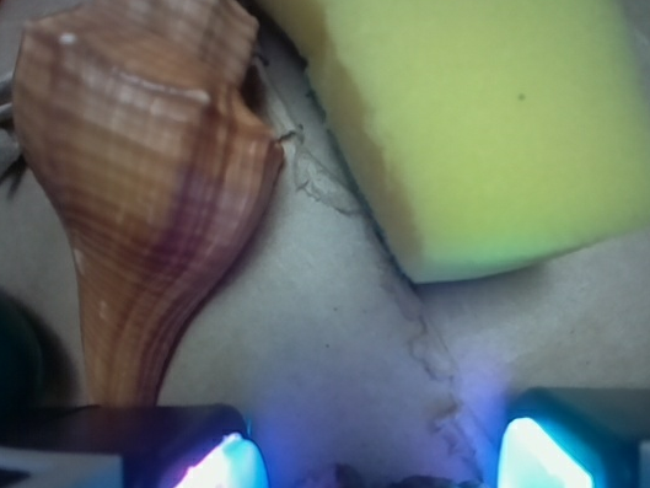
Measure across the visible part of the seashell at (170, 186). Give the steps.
True span: about 2.8 cm
Edge pixels: (54, 210), (281, 164)
Span in pixels = sqrt((281 - 54)^2 + (210 - 164)^2) = 232 px
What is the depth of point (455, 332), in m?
0.065
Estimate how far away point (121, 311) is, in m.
0.053
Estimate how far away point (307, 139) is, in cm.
6.5
